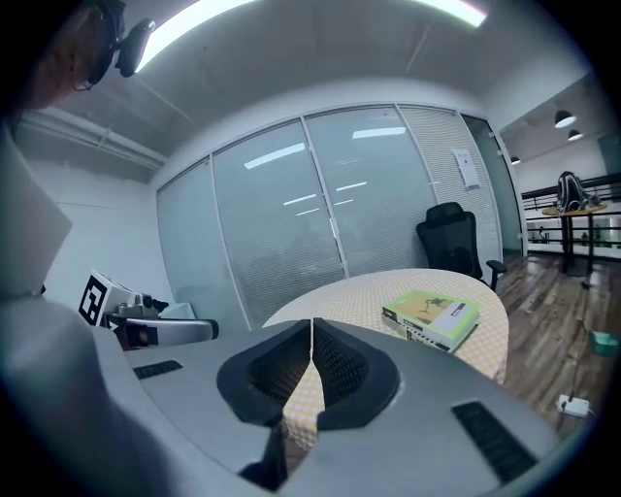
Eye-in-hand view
From this vantage point, how far off is the book @ 435,316? Roughly is fine.
0.3 m
Checking: how far is the surface at 419,217 from my camera right now? Roughly is fine.
1.2 m
The surface at 374,201 is how far from the book @ 435,316? Roughly is fine.
1.1 m
From the camera's point of view, which is nearer: the surface at 188,303 or the surface at 374,201?
The surface at 374,201
